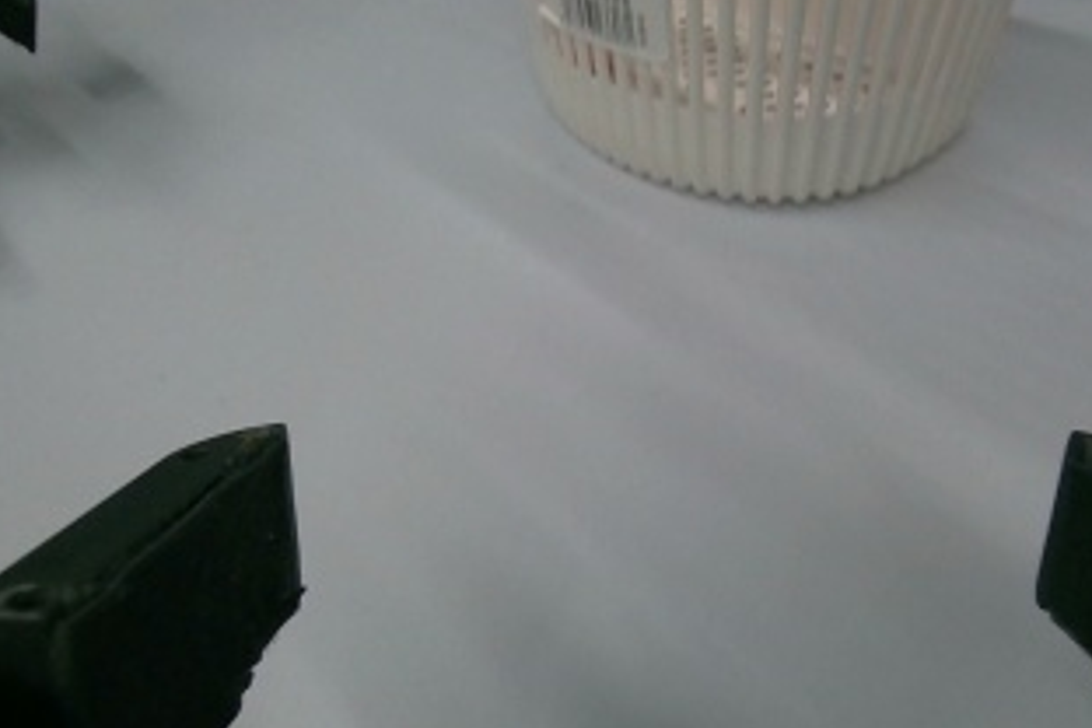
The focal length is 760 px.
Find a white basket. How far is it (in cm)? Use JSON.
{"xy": [866, 40], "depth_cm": 18.3}
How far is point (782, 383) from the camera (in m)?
0.185
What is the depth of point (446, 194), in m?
0.247
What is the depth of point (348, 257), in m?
0.233
